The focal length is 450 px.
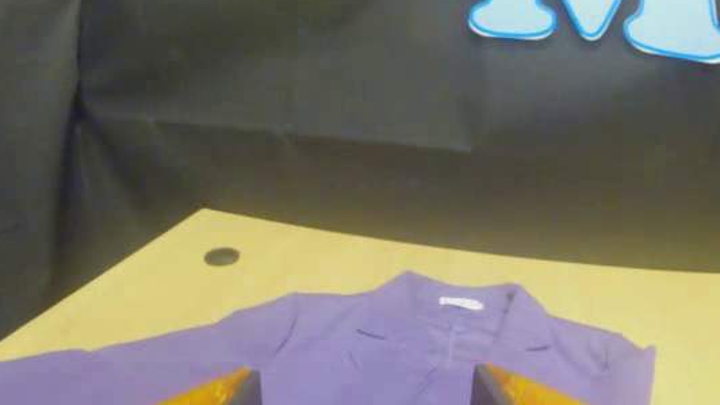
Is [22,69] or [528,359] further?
[22,69]

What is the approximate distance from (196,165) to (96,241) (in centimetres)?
43.0

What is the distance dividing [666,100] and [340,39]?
1.523ft

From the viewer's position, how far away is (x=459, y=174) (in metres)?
0.604

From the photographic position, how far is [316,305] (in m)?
0.502

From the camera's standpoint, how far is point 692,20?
38.5cm

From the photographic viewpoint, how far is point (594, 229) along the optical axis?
0.567 m

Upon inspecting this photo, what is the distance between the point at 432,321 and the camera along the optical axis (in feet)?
1.566

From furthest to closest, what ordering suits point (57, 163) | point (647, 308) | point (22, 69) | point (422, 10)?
point (57, 163) > point (22, 69) > point (422, 10) > point (647, 308)

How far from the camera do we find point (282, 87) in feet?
2.101

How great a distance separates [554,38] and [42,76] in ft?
3.138

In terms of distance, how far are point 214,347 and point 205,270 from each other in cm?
18.4

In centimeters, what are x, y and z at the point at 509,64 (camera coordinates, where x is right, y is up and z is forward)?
(19.6, 20.4, 51.9)

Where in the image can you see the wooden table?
(715, 367)

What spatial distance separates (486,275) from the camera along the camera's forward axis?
22.43 inches

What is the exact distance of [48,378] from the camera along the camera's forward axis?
0.322 m

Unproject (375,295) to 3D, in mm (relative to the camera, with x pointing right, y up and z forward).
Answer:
(19, -129, 515)

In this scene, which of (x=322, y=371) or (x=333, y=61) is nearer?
(x=322, y=371)
